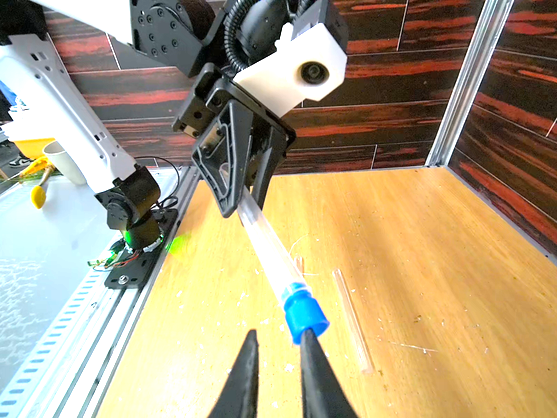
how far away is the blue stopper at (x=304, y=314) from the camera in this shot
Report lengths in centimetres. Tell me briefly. Estimated at 9.7cm.
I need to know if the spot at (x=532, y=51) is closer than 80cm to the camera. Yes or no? yes
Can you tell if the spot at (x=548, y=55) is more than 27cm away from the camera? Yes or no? yes
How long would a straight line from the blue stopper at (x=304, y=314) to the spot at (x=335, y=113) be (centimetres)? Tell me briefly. 65.1cm
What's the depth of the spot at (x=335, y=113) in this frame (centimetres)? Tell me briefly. Somewhere near 65.9cm.
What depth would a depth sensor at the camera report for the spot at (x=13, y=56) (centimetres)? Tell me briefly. About 27.3cm from the camera.
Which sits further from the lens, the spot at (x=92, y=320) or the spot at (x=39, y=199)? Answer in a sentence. The spot at (x=39, y=199) sits farther back.
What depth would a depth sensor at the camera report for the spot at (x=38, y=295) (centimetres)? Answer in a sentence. That's 41.4cm.
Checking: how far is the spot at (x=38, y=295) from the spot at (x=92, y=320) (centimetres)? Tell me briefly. ~14.2cm
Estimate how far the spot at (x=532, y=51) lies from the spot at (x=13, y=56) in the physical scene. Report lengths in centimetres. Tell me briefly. Looks like 82.2cm.
